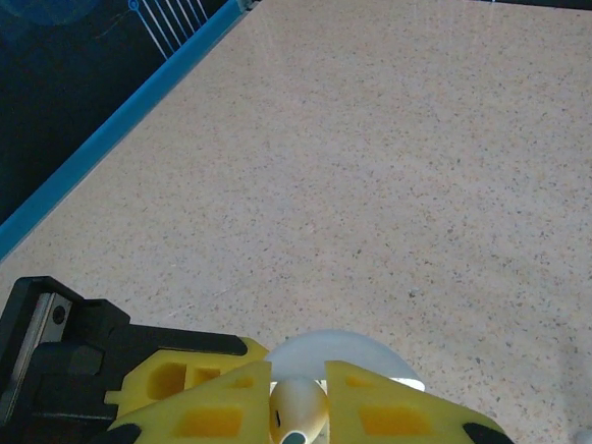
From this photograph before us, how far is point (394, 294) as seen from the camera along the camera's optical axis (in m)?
0.35

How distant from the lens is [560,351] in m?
0.29

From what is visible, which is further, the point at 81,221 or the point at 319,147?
the point at 81,221

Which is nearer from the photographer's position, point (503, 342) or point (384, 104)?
point (503, 342)

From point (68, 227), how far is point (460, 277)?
1.519 feet

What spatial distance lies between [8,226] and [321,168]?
0.46 metres

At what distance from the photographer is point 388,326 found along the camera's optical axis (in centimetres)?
33.5

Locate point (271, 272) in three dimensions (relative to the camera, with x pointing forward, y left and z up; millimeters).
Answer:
(393, 24, -50)

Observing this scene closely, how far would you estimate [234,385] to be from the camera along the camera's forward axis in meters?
0.08

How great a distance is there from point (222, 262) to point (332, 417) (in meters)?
0.36

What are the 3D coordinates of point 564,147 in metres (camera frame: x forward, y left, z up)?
(0.387, -0.261, 0.072)

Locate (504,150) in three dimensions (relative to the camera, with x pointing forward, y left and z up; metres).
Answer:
(0.402, -0.210, 0.072)

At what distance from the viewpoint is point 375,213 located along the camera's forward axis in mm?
400

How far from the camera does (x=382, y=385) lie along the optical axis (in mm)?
75

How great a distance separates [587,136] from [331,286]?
287mm

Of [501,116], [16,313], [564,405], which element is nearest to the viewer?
[16,313]

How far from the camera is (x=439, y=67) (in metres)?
0.49

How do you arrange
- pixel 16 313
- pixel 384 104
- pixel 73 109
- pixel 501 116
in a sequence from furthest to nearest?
pixel 73 109
pixel 384 104
pixel 501 116
pixel 16 313

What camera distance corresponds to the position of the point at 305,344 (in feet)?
0.34

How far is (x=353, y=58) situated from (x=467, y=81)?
155mm

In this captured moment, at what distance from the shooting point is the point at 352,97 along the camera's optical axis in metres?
0.50

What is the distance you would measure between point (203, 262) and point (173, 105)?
0.28 meters

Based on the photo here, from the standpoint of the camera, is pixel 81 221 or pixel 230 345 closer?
pixel 230 345
